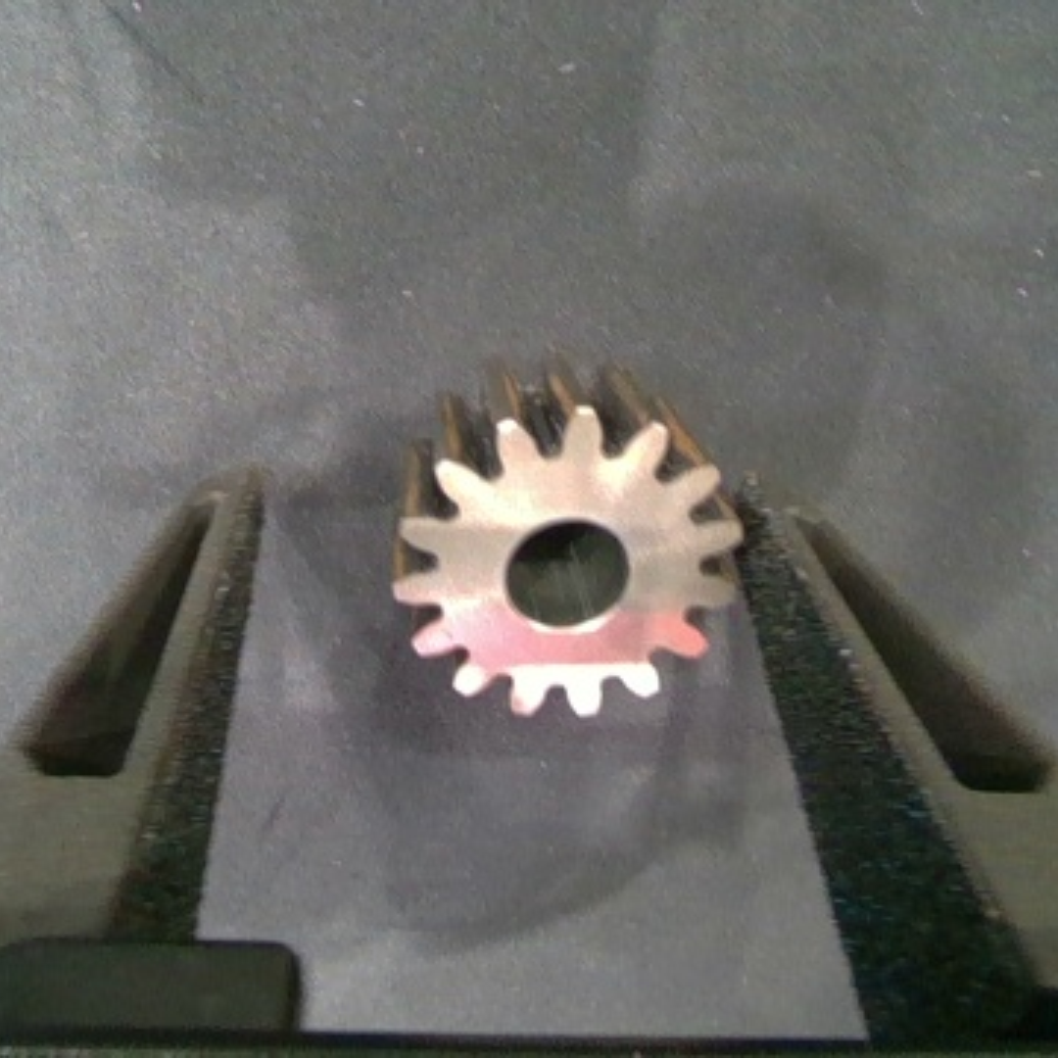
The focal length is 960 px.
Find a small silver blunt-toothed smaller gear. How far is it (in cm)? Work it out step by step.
Pixel: (571, 530)
Edges: (402, 531), (733, 549)
Span in pixels = sqrt((733 - 402)^2 + (549 - 531)^2) = 331 px
True span ≈ 4.0 cm
Distance from the camera = focal length * true span / span in pixels = 960 * 4.0 / 331 = 11.6 cm
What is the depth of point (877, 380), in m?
0.13
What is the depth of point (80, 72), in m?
0.11
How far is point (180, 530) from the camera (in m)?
0.11
